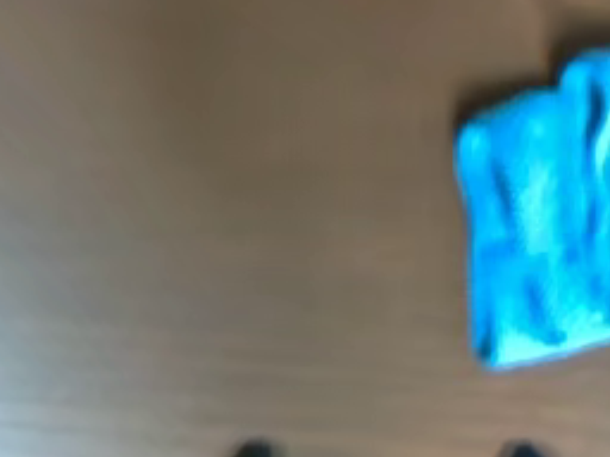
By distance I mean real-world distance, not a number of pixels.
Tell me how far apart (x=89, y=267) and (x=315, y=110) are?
3.63 inches

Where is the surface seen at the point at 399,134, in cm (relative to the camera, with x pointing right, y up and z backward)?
(3.5, 3.5, -28.5)

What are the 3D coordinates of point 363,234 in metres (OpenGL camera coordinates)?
(0.022, -0.002, -0.285)

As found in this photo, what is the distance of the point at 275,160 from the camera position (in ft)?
0.889

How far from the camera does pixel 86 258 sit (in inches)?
10.05

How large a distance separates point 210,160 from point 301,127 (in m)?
0.034

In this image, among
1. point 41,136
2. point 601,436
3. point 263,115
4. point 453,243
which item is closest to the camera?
point 41,136

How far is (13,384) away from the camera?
25.2cm

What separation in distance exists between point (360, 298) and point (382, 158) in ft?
0.172

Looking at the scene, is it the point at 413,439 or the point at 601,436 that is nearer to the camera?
the point at 413,439

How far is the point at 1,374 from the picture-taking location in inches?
9.88

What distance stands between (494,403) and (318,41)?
0.160 meters

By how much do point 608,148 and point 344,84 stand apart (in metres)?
0.104

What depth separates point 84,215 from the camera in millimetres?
253

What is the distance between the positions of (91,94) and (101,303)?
0.067 m

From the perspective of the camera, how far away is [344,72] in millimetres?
275

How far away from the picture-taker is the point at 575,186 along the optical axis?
28.6 cm

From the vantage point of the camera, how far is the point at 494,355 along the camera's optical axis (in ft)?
0.967

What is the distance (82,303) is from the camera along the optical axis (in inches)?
10.09

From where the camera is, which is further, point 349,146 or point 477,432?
point 477,432

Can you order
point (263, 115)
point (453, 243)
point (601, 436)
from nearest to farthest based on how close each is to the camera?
point (263, 115) → point (453, 243) → point (601, 436)

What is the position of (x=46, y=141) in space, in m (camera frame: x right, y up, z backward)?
(-0.079, 0.027, -0.247)
